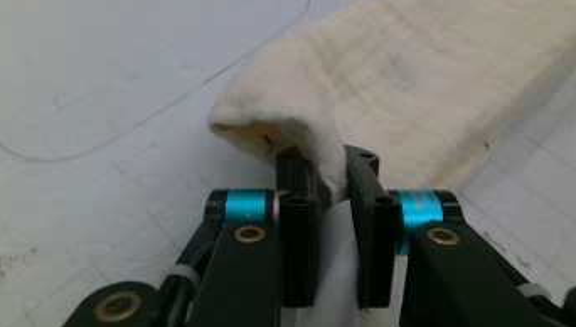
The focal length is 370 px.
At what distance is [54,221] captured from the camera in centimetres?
11.0

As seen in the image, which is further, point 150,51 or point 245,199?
point 150,51

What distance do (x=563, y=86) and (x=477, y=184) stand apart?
67 mm

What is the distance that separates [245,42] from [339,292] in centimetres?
10.9

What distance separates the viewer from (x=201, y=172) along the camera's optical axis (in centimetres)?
12.0

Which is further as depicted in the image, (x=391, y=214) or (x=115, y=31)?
(x=115, y=31)

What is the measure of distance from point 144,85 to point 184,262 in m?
0.089

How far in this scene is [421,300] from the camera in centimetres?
7.2

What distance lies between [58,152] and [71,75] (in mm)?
35

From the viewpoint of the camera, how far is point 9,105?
129 mm

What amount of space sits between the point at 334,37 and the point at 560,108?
3.69 inches

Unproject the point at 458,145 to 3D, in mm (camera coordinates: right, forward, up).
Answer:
(58, 122, 6)

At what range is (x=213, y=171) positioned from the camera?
11.9 cm

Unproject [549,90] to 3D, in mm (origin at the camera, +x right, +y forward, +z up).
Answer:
(106, 146, 30)

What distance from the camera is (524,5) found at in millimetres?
149

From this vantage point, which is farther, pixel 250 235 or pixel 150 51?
pixel 150 51

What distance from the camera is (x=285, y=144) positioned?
0.328ft

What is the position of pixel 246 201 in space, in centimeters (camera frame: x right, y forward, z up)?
(-0.9, 8.1, -0.8)

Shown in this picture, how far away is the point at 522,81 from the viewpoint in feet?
0.432

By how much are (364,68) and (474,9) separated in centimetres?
5.6

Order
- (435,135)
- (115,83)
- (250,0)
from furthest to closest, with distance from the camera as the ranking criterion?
1. (250,0)
2. (115,83)
3. (435,135)

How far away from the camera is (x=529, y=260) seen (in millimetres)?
111

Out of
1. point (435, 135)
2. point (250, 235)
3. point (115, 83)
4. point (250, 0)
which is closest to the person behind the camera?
point (250, 235)
